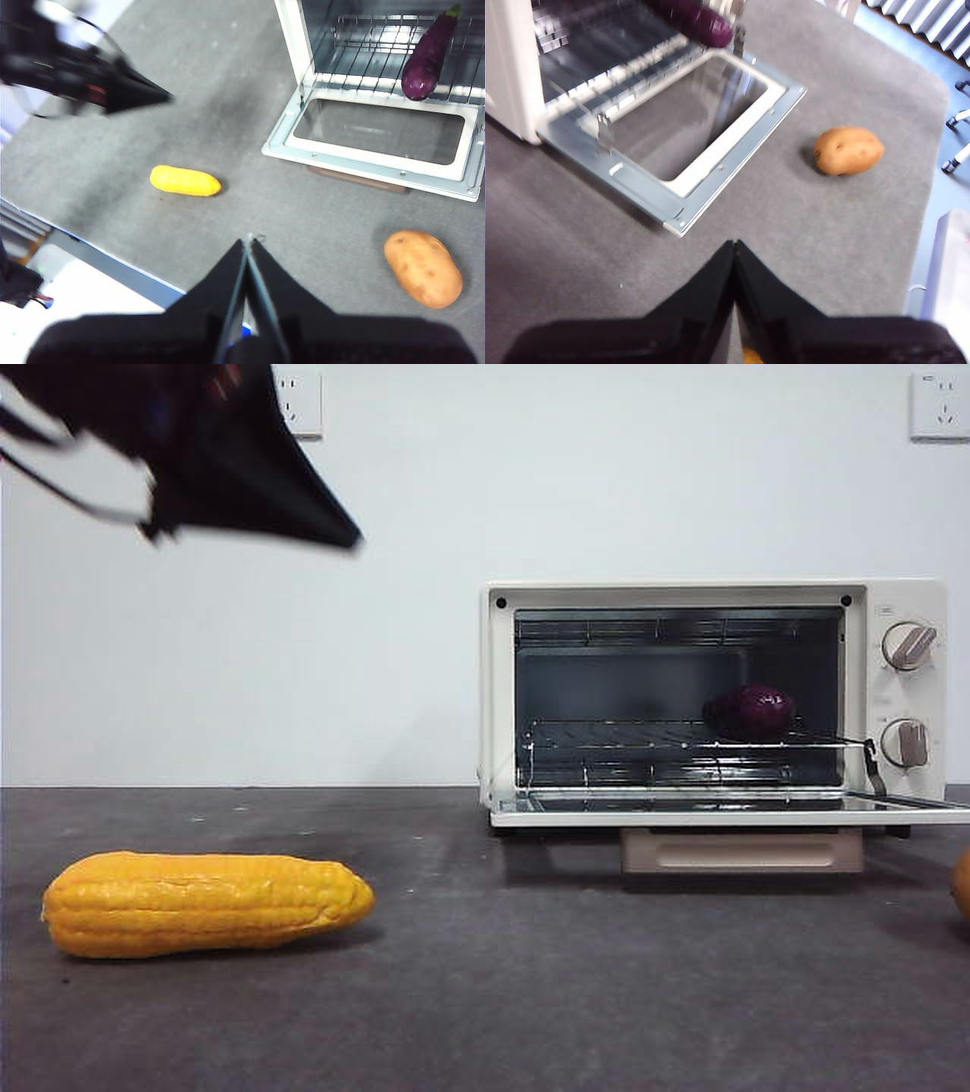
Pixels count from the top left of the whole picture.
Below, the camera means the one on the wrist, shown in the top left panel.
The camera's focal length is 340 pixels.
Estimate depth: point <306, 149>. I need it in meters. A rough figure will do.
About 0.51 meters.

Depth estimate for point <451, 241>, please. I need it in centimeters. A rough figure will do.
About 42 centimeters.

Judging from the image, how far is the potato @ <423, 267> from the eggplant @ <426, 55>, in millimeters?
About 258 millimeters.

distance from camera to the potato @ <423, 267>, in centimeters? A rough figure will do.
About 36 centimeters.

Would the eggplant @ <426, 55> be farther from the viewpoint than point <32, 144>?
No.

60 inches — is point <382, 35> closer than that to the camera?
Yes.

